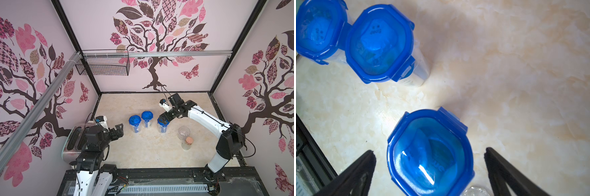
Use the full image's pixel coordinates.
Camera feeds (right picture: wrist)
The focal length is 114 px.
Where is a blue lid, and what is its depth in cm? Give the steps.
Location: (430, 172)
Opposite edges: (387, 156), (471, 150)
Span in pixels = √((471 - 387)² + (156 - 150)²) = 84 px
True span ≈ 8.7 cm
Depth = focal length × true span / span in pixels = 114 × 8.7 / 84 = 11.8 cm
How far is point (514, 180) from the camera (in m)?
0.07
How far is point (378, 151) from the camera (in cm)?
27.9
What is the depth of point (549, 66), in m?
0.22
